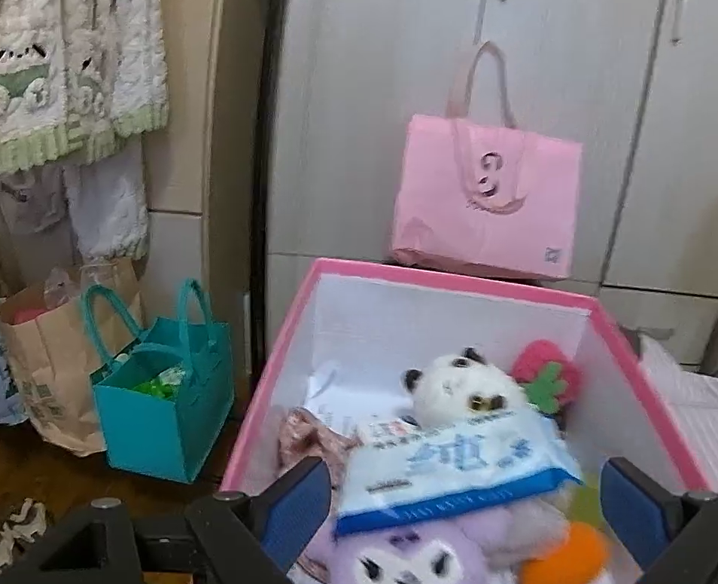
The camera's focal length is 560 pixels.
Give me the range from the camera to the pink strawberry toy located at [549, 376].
359 mm

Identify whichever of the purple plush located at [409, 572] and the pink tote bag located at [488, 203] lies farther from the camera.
The pink tote bag

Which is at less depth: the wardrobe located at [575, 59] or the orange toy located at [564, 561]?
The orange toy

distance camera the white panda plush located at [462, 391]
326 mm

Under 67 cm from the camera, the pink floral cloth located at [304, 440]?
Yes

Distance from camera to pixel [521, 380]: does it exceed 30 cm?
Yes

